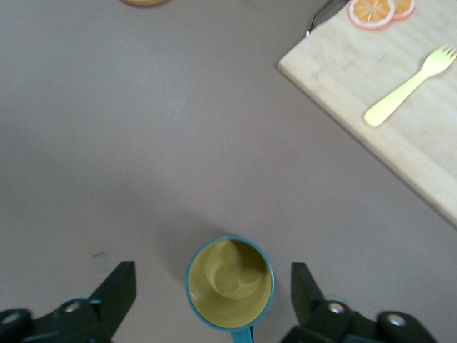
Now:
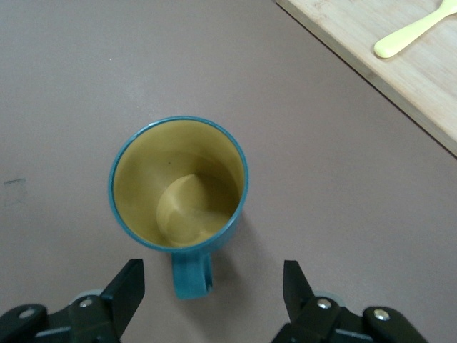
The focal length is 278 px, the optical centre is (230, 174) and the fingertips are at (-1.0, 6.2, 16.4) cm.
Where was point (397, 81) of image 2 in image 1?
[384, 145]
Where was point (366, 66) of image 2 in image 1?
[358, 133]
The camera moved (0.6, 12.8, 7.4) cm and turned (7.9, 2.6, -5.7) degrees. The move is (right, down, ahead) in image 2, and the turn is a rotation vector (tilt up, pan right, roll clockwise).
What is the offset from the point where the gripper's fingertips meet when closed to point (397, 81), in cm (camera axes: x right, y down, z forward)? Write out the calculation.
Match in image 1: (384, 145)
Lens distortion: small
Corrected for the turn = (384, 145) rotated by (-7.9, -2.6, 5.7) degrees = (368, 198)
Parallax in y = 198 − 81 = 117 px
Pixels from centre = 198 − 174 = 24 px
Depth = (focal length × move down − pixels from centre × move ahead) ÷ parallax = (278 × 12.8 − 24 × 7.4) ÷ 117 = (3558.4 − 177.6) ÷ 117 = 3380.8 ÷ 117 = 28.9 cm
Right of the camera ≈ 17.5 cm
Down from the camera ≈ -9.8 cm
Offset = (right, down, depth) − fingertips = (17.5, -9.8, 28.9) − (-1.0, 6.2, 16.4) = (18.5, -16.0, 12.5) cm
If I closed now, would that point be between the fingertips? no
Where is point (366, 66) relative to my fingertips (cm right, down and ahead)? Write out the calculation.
Match in image 1: (358, 133)
Lens distortion: small
Corrected for the turn = (358, 133) rotated by (-7.9, -2.6, 5.7) degrees = (344, 184)
Parallax in y = 184 − 66 = 118 px
Pixels from centre = 184 − 174 = 10 px
Depth = (focal length × move down − pixels from centre × move ahead) ÷ parallax = (278 × 12.8 − 10 × 7.4) ÷ 118 = (3558.4 − 74) ÷ 118 = 3484.4 ÷ 118 = 29.5 cm
Right of the camera ≈ 14.6 cm
Down from the camera ≈ -11.6 cm
Offset = (right, down, depth) − fingertips = (14.6, -11.6, 29.5) − (-1.0, 6.2, 16.4) = (15.6, -17.8, 13.1) cm
If I closed now, would that point be between the fingertips? no
